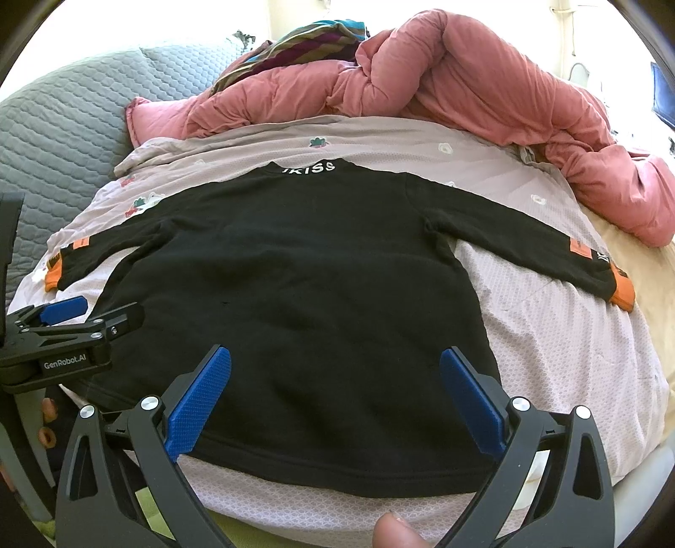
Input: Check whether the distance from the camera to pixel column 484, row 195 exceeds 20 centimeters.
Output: Yes.
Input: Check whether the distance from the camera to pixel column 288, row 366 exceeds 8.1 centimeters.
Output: Yes.
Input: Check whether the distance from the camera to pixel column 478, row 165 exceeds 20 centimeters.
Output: Yes.
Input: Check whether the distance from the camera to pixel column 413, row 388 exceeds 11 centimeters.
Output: Yes.
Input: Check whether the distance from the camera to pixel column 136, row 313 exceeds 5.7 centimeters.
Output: Yes.
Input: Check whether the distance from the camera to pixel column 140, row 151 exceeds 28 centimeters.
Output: Yes.
